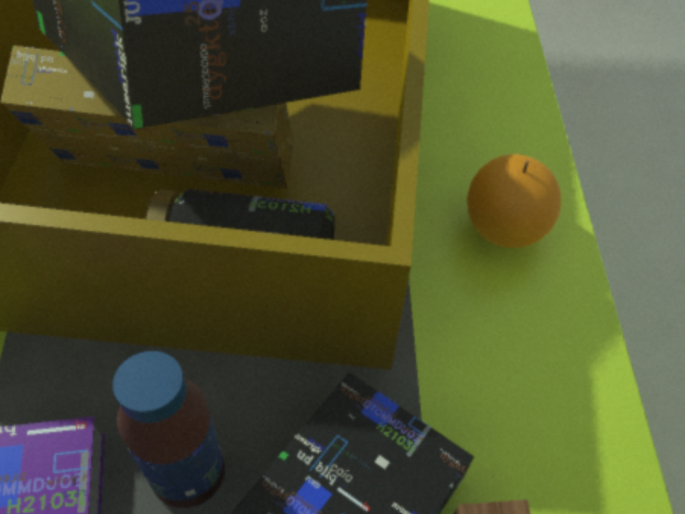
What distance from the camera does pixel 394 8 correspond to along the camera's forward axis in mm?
698

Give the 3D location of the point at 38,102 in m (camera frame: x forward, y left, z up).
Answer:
(0.475, 0.184, 0.094)

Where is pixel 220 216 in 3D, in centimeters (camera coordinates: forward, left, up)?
(46.8, 7.4, 2.5)

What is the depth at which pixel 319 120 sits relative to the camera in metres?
0.61

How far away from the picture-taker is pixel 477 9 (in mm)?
709

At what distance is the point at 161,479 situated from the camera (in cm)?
38.5

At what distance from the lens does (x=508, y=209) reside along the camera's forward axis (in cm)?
49.7

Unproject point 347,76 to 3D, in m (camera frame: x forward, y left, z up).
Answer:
(0.462, -0.004, 0.111)

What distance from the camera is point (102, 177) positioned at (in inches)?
22.22

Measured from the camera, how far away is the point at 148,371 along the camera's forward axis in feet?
1.12

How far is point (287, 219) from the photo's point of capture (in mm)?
468

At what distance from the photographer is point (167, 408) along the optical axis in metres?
0.34
